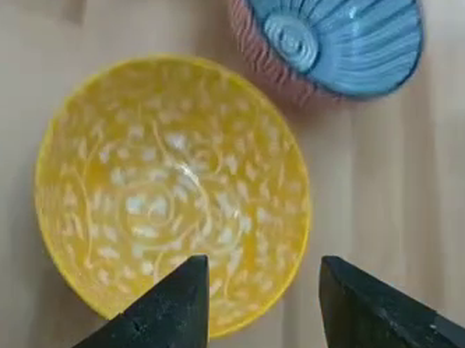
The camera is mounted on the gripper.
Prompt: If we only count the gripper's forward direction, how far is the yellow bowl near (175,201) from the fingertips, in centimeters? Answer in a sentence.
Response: Ignoring sideways offset, the yellow bowl near (175,201) is ahead of the fingertips along the approach axis by 11.8cm.

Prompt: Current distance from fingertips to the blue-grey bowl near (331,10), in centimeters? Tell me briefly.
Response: Distance from the fingertips to the blue-grey bowl near (331,10): 24.3cm.

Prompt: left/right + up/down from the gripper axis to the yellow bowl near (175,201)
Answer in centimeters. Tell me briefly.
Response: Move 3.6cm to the left and 2.6cm down.

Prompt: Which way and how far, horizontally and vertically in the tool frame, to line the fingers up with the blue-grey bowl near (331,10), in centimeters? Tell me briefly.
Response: Move 6.0cm to the right and 6.9cm up.

